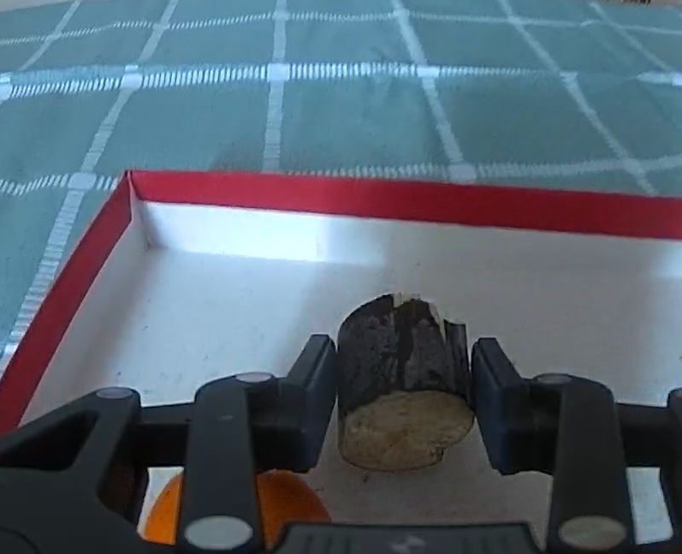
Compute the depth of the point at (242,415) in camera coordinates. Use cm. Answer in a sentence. That's 9.2 centimeters.
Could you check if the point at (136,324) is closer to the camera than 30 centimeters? yes
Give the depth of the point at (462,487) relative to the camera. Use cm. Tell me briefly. Estimated at 17.1 centimeters.
